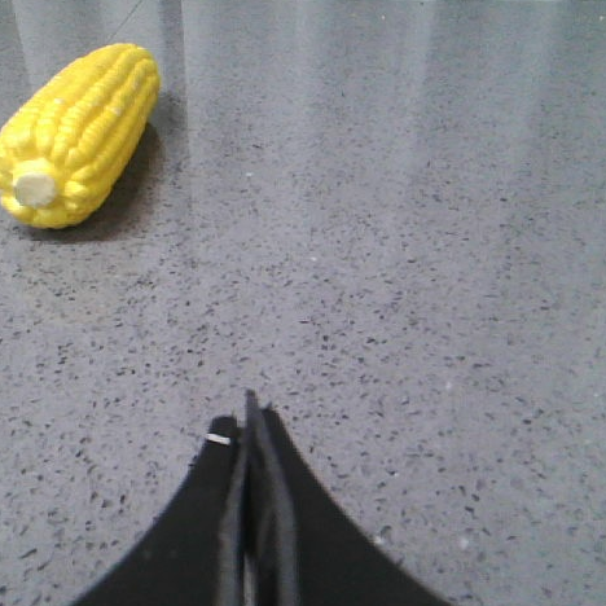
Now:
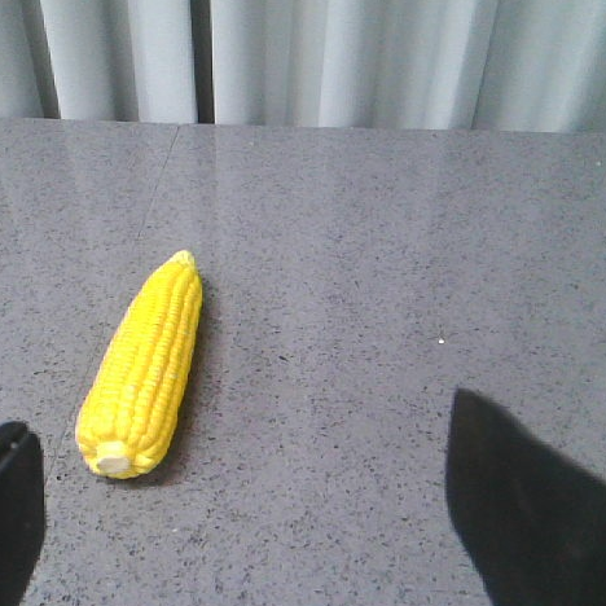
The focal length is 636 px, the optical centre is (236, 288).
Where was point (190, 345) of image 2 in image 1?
[143, 110]
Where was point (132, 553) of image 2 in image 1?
[59, 295]
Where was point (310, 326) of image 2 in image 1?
[289, 124]
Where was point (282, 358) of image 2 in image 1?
[256, 146]
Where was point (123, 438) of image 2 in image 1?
[46, 150]
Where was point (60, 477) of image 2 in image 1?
out of view
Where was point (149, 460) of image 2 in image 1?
[81, 187]
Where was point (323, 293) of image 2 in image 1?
[304, 101]
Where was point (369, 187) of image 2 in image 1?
[354, 34]
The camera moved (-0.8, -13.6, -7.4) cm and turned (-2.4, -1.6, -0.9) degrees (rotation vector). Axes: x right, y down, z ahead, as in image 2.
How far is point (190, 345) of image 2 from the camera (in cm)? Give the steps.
Match in image 1: (143, 110)
Lens distortion: small
Without the rotation = (143, 110) rotated by (2.4, 1.6, 0.9) degrees = (163, 80)
Shift in y = 80 - 345 = -265 px
Pixels from centre = 80 - 288 = -208 px
Depth = (focal length · move down - pixels from centre · move ahead) / shift = (636 · (-13.6) - (-208) · (-7.4)) / (-265) = (-8649.6 - 1539.2) / (-265) = -10188.8 / (-265) = 38.4 cm
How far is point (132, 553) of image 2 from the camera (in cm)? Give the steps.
Match in image 1: (59, 295)
Lens distortion: small
Without the rotation = (59, 295) rotated by (2.4, 1.6, 0.9) degrees = (78, 266)
Shift in y = 266 - 553 = -287 px
Pixels from centre = 266 - 288 = -22 px
Depth = (focal length · move down - pixels from centre · move ahead) / shift = (636 · (-13.6) - (-22) · (-7.4)) / (-287) = (-8649.6 - 162.8) / (-287) = -8812.4 / (-287) = 30.7 cm
